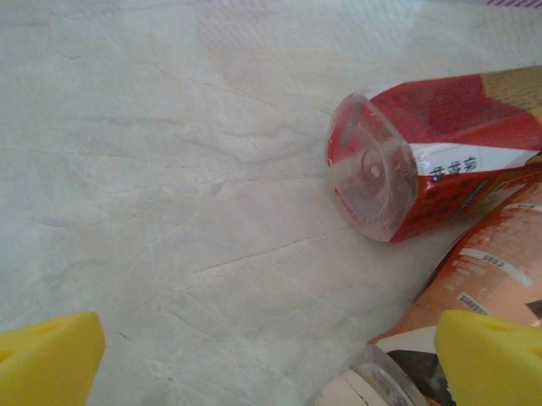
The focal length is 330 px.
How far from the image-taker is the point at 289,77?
0.26 metres

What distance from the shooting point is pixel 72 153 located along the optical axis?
0.659 ft

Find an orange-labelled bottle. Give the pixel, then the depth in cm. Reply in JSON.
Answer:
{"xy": [487, 271], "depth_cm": 11.8}

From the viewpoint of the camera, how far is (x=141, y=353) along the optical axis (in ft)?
0.45

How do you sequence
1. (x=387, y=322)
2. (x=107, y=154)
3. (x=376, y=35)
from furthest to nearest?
(x=376, y=35)
(x=107, y=154)
(x=387, y=322)

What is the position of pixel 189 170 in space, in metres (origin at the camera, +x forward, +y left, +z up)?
(0.199, 0.046, 0.020)

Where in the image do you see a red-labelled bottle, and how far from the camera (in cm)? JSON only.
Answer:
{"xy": [440, 152], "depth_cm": 13.0}

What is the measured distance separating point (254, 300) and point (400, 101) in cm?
11.1

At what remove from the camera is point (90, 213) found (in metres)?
0.18

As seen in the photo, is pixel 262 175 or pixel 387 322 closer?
pixel 387 322

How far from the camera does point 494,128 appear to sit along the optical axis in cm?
14.1

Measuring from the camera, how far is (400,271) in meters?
0.17

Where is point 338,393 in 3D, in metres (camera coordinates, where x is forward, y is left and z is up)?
(0.120, -0.026, -0.069)

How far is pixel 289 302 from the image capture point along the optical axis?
6.09 inches

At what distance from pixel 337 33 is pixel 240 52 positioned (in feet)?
0.33

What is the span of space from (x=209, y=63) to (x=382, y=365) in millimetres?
245

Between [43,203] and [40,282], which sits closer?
[40,282]

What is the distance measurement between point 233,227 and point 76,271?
0.255 feet

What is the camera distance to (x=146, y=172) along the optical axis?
196 mm
